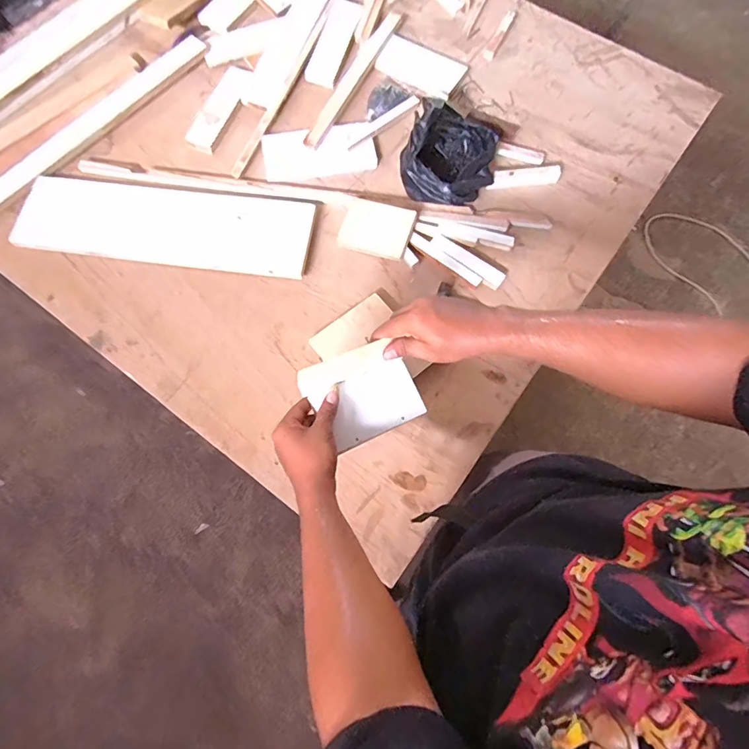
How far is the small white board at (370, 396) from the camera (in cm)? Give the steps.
Edge pixels: (314, 409), (405, 365)
True span ≈ 13.7 cm
Span in pixels = sqrt((405 - 314)^2 + (409 - 365)^2) = 101 px
Focal length ≈ 460 px
Depth = focal length * true span / span in pixels = 460 * 13.7 / 101 = 62.4 cm
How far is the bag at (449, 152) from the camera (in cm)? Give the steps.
Edge pixels: (445, 103), (446, 205)
True span ≈ 19.3 cm
Span in pixels = sqrt((446 - 445)^2 + (205 - 103)^2) = 102 px
Depth = focal length * true span / span in pixels = 460 * 19.3 / 102 = 87.0 cm
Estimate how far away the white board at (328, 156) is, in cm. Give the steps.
Edge pixels: (262, 161), (375, 146)
True span ≈ 22.4 cm
Span in pixels = sqrt((375 - 262)^2 + (161 - 146)^2) = 114 px
Depth = focal length * true span / span in pixels = 460 * 22.4 / 114 = 90.4 cm
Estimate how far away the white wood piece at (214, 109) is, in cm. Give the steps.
Edge pixels: (242, 68), (195, 148)
True span ≈ 19.3 cm
Span in pixels = sqrt((242 - 195)^2 + (148 - 68)^2) = 93 px
Depth = focal length * true span / span in pixels = 460 * 19.3 / 93 = 95.5 cm
